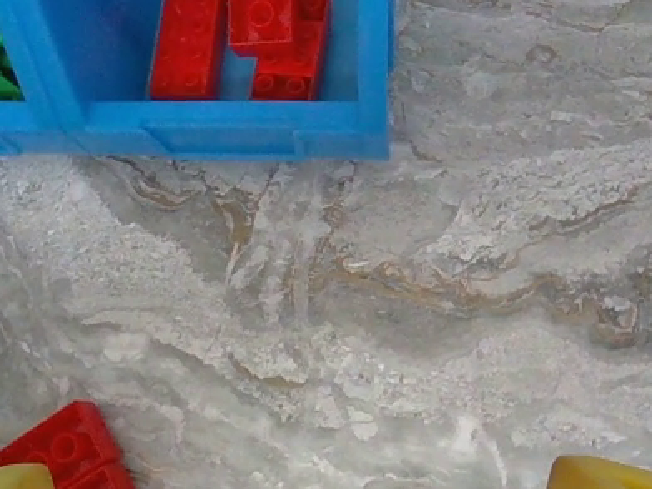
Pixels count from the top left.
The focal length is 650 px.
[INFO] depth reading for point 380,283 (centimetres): 31.8
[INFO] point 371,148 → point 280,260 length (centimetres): 7.4
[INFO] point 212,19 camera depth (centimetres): 34.3
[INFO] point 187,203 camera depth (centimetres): 34.2
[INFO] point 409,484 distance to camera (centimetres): 29.2
